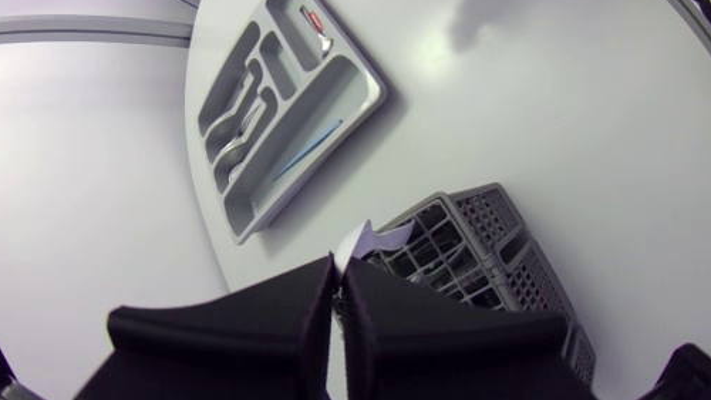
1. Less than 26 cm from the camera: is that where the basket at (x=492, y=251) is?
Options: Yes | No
Yes
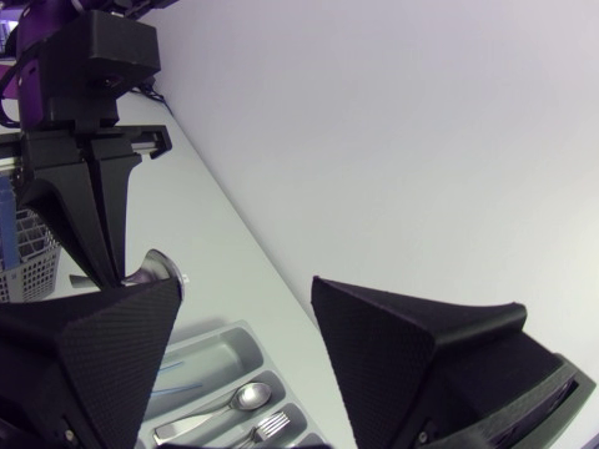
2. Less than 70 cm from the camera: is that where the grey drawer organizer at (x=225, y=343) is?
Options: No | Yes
Yes
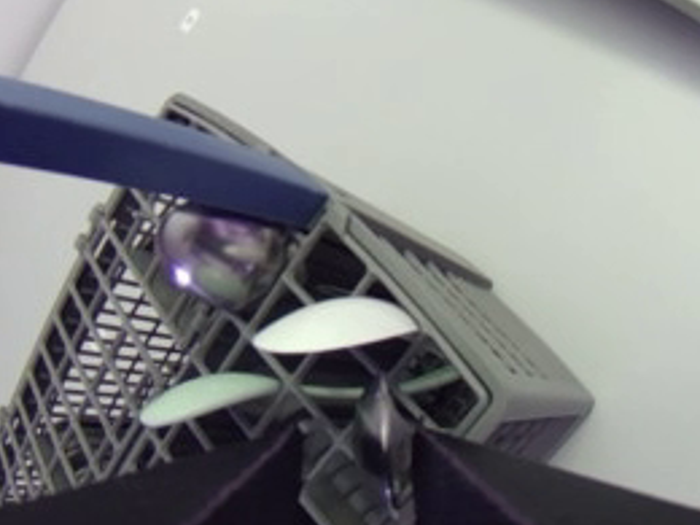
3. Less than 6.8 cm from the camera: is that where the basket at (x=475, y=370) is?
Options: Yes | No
No
